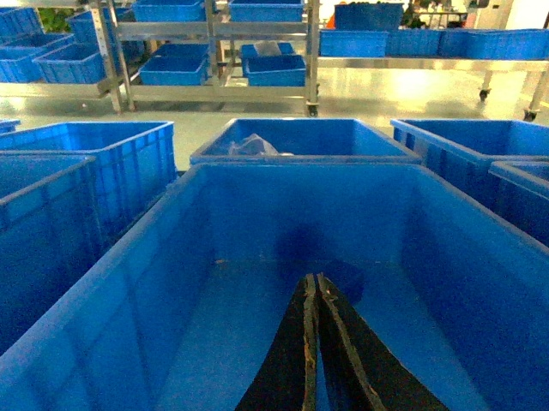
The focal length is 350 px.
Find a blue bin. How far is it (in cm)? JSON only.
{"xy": [340, 140], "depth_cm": 93.6}
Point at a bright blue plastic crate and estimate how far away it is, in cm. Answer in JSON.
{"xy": [458, 149], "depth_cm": 57.6}
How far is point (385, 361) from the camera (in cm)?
6.8
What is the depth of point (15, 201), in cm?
36.4
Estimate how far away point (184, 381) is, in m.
0.340
